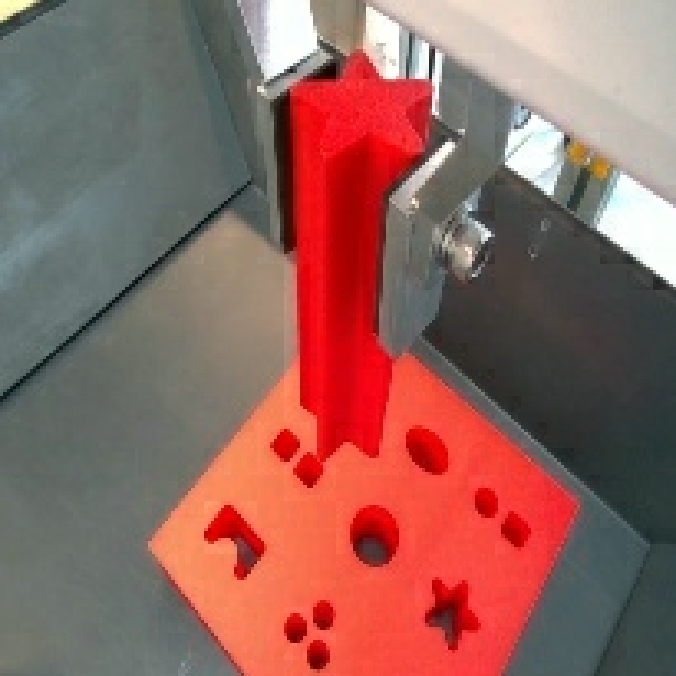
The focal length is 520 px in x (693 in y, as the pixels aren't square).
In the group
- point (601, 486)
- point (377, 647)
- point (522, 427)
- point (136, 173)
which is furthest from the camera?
point (136, 173)

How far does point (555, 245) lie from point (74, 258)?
1.442 ft

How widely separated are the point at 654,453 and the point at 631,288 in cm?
10.6

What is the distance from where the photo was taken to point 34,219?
1.597 ft

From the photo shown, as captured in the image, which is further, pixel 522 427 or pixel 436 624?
pixel 522 427

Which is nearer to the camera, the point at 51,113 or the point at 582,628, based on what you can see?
the point at 582,628

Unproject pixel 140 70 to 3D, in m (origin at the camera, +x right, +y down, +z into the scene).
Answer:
(-0.208, -0.210, 0.543)

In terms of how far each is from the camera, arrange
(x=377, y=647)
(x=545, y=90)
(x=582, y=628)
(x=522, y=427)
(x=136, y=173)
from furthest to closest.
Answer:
(x=136, y=173) > (x=522, y=427) > (x=582, y=628) > (x=377, y=647) > (x=545, y=90)

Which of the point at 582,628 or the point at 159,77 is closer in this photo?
the point at 582,628

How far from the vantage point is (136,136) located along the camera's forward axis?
53.9 cm

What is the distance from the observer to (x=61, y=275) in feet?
1.63

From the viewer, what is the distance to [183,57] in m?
0.57

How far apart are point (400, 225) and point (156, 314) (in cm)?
45.5

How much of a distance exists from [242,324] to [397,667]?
11.33 inches

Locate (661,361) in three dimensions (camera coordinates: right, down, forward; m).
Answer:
(0.230, 0.013, 0.369)

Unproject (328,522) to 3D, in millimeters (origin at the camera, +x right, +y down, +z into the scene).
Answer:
(-7, 103, 377)

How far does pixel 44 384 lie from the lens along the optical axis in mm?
481

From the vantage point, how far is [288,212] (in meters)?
0.14

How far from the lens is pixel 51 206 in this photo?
1.623 feet

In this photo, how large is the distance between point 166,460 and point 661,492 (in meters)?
0.41

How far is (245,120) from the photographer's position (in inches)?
22.78

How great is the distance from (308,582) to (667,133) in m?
0.33

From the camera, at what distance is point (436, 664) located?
33.5 cm
